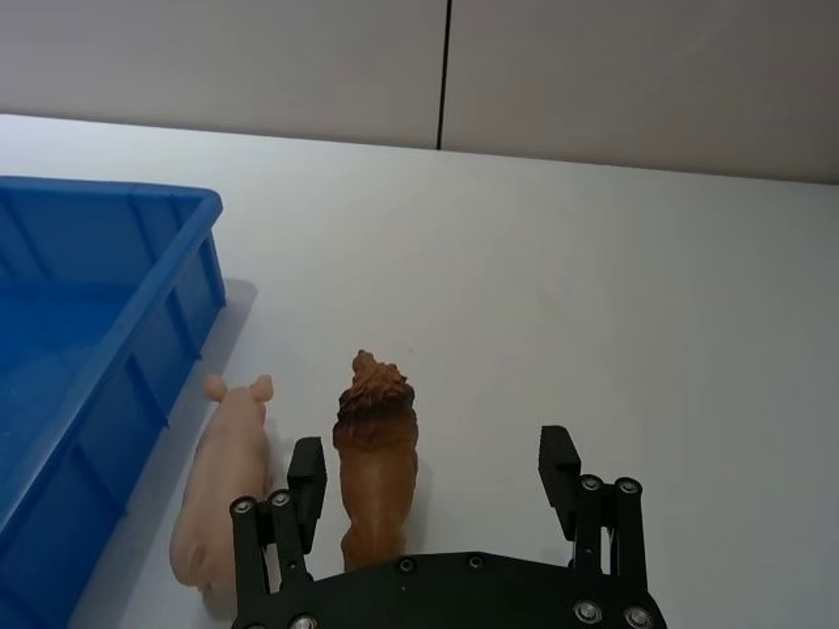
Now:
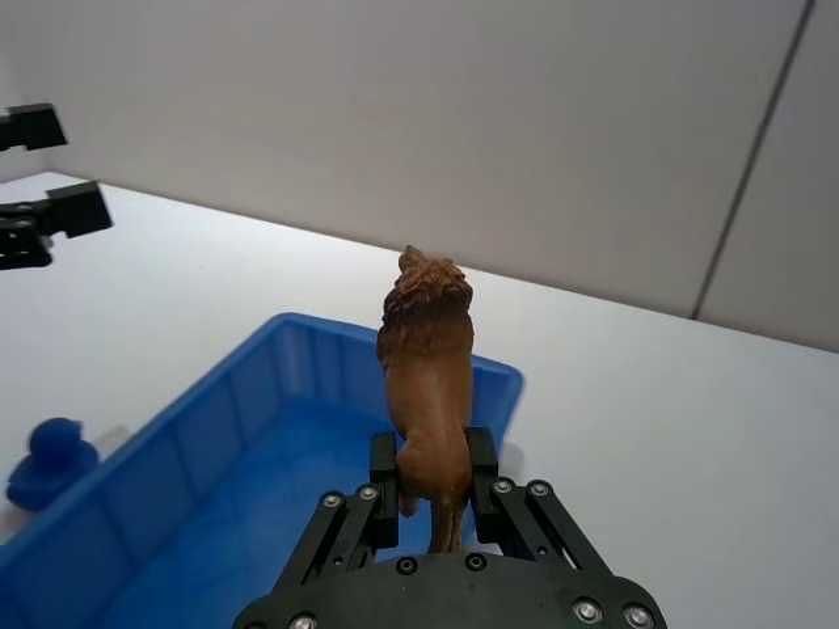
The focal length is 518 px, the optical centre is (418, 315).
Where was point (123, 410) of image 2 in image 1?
out of view
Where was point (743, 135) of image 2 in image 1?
out of view
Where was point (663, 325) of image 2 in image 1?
[407, 160]
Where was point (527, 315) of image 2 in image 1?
[271, 168]
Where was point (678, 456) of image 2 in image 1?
[410, 264]
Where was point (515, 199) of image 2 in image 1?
[237, 45]
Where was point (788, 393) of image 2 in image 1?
[510, 199]
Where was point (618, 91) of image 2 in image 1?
out of view
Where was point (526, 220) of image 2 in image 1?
[255, 69]
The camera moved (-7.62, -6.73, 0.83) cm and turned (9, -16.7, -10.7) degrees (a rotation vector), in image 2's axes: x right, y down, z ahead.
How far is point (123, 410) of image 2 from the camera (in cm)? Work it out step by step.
In image 1: out of view, so can't triangulate
Estimated depth ≈ 38.7 cm
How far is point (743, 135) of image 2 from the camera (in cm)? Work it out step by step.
In image 1: out of view, so can't triangulate
Estimated depth ≈ 41.2 cm
